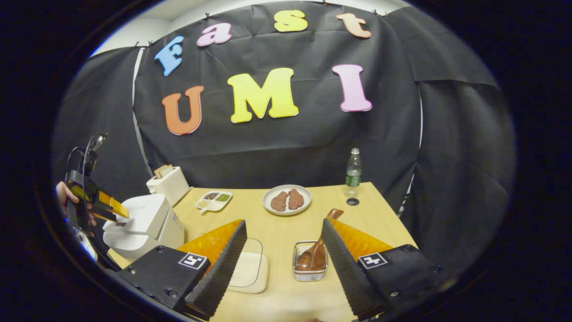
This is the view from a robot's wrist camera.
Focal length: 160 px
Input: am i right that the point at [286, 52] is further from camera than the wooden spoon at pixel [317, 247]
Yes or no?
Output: yes
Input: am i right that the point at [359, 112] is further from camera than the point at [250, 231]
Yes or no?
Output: yes
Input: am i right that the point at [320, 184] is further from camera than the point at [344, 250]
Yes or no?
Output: yes
